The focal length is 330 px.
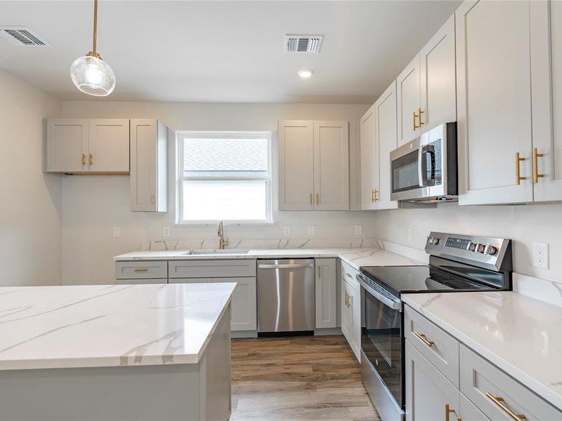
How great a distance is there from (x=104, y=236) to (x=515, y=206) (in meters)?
3.98

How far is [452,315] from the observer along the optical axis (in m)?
1.28

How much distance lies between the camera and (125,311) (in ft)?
4.53

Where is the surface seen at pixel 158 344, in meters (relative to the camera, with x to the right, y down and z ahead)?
(-0.38, 0.42, 1.03)

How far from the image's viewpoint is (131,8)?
6.99 ft

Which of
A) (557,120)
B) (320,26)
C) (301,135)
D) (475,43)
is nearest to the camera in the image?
(557,120)

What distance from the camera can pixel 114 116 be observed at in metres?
3.88

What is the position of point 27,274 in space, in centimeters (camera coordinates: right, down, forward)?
(-254, 64, 336)

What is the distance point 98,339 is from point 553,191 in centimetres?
157

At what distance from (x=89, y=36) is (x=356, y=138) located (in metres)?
2.61

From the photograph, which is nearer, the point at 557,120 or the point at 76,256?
the point at 557,120

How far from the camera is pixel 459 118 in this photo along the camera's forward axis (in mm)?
1603

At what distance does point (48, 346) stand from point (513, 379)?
4.49 feet

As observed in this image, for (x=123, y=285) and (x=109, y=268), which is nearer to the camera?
(x=123, y=285)

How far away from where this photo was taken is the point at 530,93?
1.14 meters

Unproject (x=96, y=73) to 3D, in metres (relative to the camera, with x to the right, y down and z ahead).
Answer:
(-0.90, -0.67, 1.64)

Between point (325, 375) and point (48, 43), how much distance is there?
3.38 meters

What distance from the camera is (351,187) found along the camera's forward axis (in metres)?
3.67

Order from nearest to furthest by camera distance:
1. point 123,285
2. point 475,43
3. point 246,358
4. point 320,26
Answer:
point 475,43 → point 123,285 → point 320,26 → point 246,358

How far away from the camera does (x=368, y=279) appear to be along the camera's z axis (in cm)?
221

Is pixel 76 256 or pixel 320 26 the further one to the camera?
pixel 76 256

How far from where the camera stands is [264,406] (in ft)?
7.24

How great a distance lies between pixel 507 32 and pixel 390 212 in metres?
2.42
